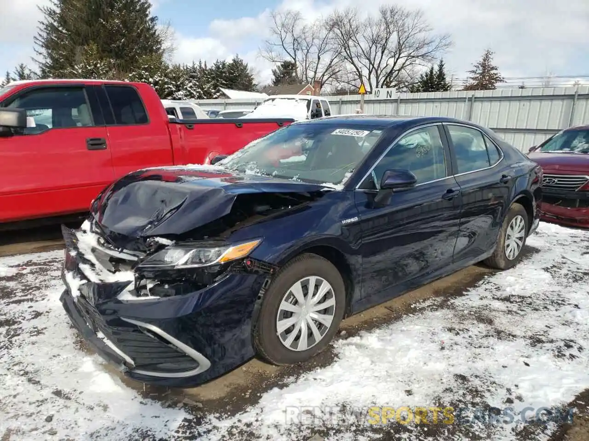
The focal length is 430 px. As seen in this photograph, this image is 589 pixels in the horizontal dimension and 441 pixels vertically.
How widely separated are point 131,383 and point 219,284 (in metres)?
0.92

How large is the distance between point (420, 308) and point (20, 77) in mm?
50562

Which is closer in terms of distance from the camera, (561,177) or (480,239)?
(480,239)

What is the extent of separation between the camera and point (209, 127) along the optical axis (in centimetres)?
601

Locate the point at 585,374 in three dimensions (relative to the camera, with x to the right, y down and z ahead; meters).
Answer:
(1.92, 1.02, 2.84)

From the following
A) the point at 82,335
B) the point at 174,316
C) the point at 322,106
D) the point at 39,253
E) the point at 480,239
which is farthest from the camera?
the point at 322,106

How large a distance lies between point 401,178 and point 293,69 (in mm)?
61068

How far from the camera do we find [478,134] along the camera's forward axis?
14.3 feet

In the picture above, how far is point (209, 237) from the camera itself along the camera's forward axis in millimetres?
2504

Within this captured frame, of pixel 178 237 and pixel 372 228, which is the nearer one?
pixel 178 237

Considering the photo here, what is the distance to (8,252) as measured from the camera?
4.98m

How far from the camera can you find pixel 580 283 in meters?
4.42

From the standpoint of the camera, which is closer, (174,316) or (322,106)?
(174,316)

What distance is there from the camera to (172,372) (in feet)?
7.72

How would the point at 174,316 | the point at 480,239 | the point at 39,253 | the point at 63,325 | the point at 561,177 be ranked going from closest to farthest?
the point at 174,316 < the point at 63,325 < the point at 480,239 < the point at 39,253 < the point at 561,177

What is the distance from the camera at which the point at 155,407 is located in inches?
95.9

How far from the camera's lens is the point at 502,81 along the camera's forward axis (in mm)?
42938

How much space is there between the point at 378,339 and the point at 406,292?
1.70ft

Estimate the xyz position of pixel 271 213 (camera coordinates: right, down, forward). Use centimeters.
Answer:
(-15, -4, 269)

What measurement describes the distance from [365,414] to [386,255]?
1.20 meters

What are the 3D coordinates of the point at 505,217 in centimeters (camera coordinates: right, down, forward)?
(220, -4, 448)

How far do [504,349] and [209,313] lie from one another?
2198 mm

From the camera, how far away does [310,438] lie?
2240 mm
